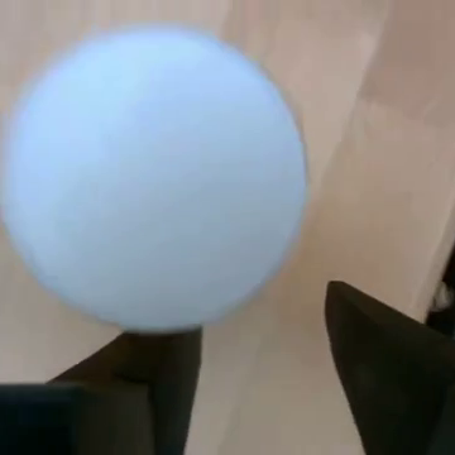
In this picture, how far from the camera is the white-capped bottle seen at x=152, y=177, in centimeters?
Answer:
5.3
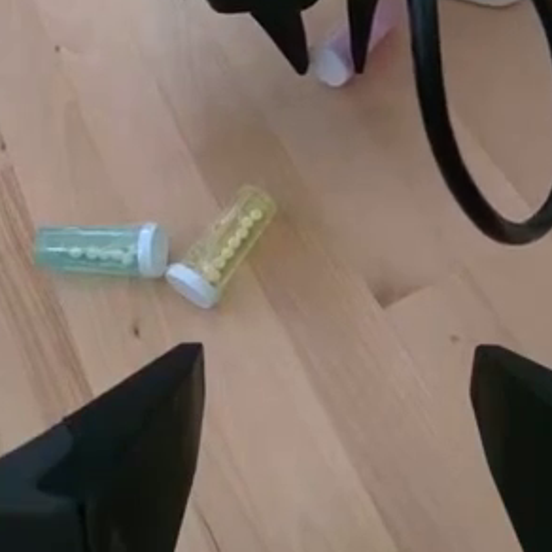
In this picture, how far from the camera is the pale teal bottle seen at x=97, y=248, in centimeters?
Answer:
29.9
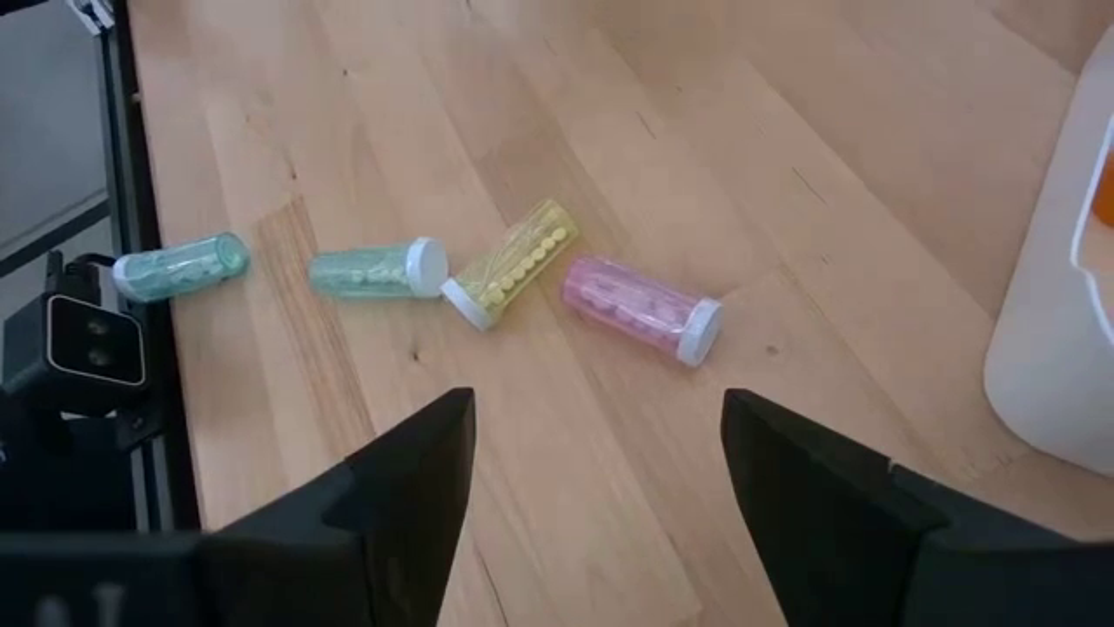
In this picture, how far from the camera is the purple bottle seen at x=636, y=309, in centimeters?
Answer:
22.3
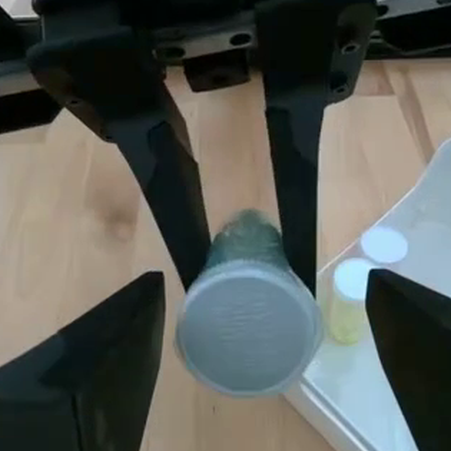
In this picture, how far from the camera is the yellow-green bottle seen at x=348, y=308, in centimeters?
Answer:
26.1
